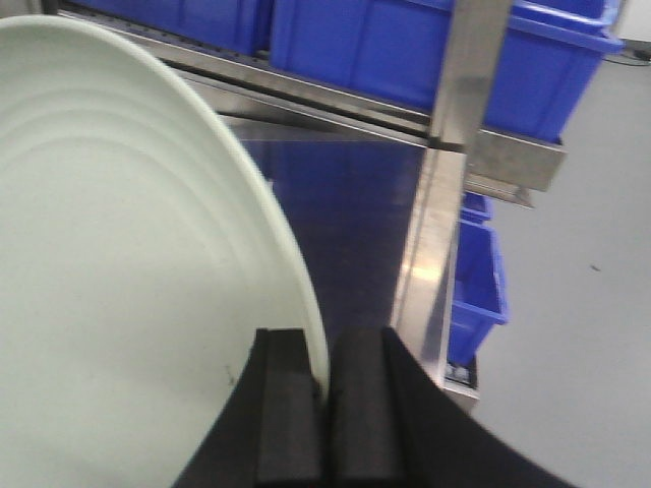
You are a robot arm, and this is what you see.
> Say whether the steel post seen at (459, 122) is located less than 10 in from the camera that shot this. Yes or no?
No.
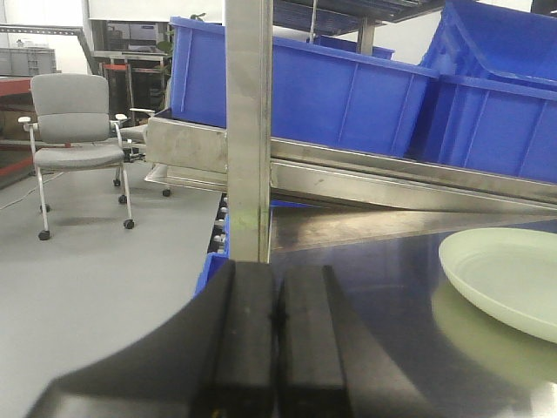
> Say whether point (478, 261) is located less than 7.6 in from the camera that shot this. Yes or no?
No.
